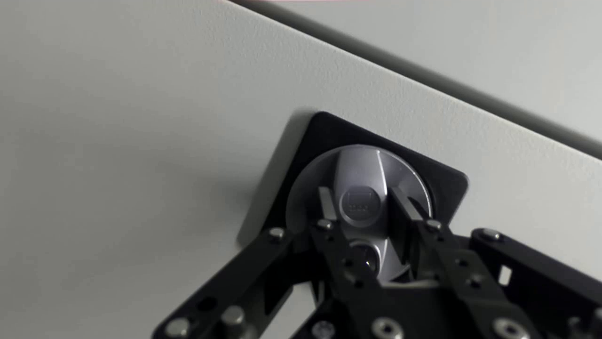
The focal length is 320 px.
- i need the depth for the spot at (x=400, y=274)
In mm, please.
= 164
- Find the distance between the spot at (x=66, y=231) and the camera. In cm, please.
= 18.6
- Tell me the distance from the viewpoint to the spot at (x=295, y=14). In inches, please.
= 6.5
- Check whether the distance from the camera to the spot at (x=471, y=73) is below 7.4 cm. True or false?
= false
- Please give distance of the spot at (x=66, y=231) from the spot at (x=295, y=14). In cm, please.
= 17.7
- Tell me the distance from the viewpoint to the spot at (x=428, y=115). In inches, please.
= 6.4
